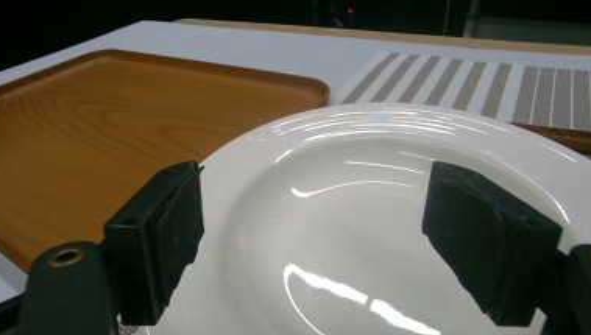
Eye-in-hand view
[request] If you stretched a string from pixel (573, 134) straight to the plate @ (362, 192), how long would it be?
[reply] Approx. 15.2 centimeters.
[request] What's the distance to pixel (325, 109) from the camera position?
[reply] Approx. 23.2 centimeters.
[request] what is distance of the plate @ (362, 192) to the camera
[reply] Approx. 20.0 centimeters.
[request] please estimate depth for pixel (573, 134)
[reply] Approx. 22.8 centimeters.
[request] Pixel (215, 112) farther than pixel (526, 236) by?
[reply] Approx. 24.3 centimeters.
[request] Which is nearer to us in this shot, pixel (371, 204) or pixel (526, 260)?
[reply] Pixel (526, 260).
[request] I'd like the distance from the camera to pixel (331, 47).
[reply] Approx. 44.2 centimeters.
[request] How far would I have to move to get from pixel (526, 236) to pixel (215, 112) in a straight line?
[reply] Approx. 27.8 centimeters.
